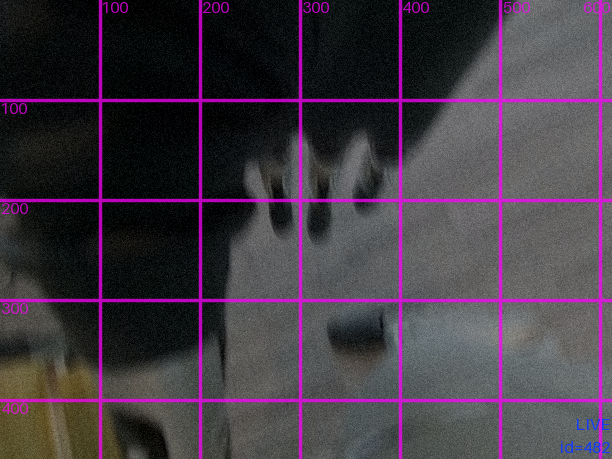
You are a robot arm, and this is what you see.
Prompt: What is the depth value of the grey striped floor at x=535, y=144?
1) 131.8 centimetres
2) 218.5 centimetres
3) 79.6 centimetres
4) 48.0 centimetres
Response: 4) 48.0 centimetres

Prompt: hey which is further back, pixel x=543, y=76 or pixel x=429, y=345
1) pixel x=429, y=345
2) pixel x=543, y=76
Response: 2) pixel x=543, y=76

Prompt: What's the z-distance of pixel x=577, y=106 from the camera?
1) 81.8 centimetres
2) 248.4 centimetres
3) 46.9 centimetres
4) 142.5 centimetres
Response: 3) 46.9 centimetres

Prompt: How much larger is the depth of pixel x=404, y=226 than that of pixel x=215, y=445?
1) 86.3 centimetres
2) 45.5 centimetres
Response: 2) 45.5 centimetres

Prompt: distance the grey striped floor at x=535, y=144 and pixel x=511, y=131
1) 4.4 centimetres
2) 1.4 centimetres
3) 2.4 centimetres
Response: 1) 4.4 centimetres

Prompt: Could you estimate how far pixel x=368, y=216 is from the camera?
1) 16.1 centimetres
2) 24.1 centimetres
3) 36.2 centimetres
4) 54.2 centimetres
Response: 4) 54.2 centimetres

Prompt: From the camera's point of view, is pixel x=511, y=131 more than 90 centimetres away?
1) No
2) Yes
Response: 1) No

